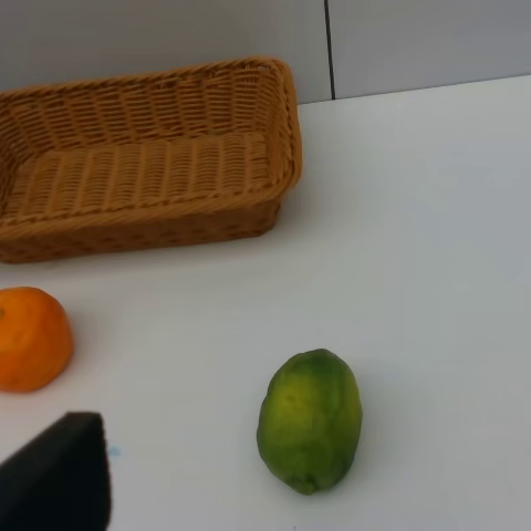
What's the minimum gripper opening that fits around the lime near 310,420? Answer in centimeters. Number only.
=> 5.9
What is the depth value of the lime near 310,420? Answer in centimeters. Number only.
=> 36.1
